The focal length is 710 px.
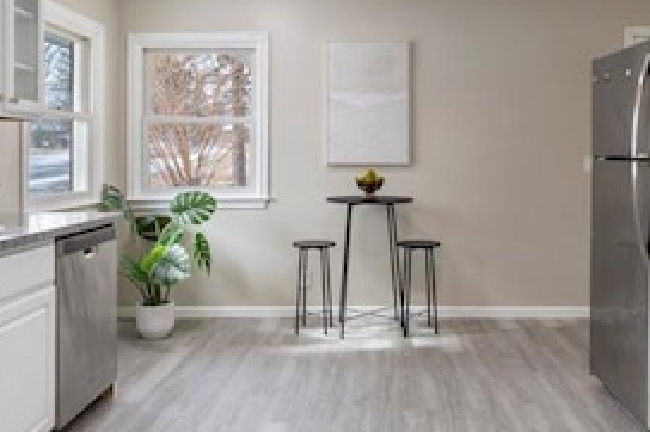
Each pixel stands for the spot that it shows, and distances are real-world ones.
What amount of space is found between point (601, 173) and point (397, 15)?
235 centimetres

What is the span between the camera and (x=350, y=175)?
5244 millimetres

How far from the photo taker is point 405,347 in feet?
14.7

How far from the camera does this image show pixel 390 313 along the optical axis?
5.24 meters

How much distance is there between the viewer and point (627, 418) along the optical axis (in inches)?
127

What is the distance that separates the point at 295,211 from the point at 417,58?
57.0 inches

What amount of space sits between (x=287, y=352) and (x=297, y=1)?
99.7 inches

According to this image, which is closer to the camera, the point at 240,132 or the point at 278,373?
the point at 278,373

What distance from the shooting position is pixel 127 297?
17.8 ft

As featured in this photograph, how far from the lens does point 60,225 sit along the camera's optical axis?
3060mm

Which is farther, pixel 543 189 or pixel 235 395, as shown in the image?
pixel 543 189

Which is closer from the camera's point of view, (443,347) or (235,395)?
(235,395)

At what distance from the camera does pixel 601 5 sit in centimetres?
498

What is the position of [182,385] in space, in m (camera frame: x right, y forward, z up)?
(-0.73, 3.83, -0.87)

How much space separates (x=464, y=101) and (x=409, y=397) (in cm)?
241

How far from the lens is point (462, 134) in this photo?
5146 mm

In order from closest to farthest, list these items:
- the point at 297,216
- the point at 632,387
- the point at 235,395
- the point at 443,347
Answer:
the point at 632,387 → the point at 235,395 → the point at 443,347 → the point at 297,216

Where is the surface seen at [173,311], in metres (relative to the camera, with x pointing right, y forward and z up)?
(-1.01, 4.91, -0.63)

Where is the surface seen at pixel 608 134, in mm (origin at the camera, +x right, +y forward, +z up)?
(1325, 3217, 382)

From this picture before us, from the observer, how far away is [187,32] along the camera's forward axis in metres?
5.28

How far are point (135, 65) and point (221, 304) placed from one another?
1.90 meters

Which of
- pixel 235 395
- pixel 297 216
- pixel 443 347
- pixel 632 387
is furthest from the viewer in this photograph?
pixel 297 216

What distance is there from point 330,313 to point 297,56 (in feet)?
6.23
